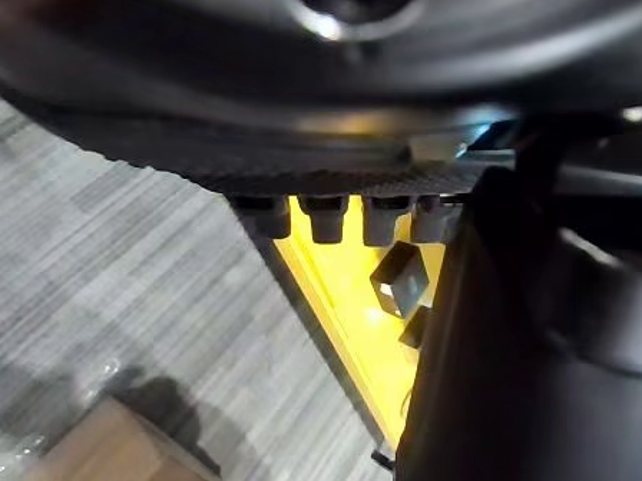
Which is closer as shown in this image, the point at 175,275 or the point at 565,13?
the point at 565,13

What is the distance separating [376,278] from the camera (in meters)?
0.851

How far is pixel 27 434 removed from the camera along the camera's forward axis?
2.344 ft

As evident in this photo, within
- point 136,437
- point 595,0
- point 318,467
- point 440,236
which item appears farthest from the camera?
point 318,467

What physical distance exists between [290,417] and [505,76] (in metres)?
1.272

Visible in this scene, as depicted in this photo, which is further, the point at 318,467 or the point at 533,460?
the point at 318,467

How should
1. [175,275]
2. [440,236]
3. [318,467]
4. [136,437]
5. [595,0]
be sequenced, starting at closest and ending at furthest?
[595,0] < [440,236] < [136,437] < [175,275] < [318,467]

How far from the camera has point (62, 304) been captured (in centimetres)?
71.0

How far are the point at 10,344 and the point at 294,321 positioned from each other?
0.593 meters

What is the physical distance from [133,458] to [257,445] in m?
0.547

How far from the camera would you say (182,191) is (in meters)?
0.808

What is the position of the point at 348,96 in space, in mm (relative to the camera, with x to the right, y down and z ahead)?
(3, -16, 50)

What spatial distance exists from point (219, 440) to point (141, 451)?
1.364 feet

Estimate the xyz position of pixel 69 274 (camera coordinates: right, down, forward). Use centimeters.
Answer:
(-39.3, 5.6, 70.8)

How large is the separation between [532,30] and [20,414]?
87.4 centimetres

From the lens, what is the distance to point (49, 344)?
2.323ft

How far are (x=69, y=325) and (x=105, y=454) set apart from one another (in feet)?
0.697

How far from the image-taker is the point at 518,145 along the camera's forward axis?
59 mm

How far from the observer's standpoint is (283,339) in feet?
3.605

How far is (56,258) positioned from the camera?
2.260ft

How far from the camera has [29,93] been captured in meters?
0.055

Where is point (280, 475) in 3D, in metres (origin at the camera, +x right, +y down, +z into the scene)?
(-0.120, 0.698, 1.232)
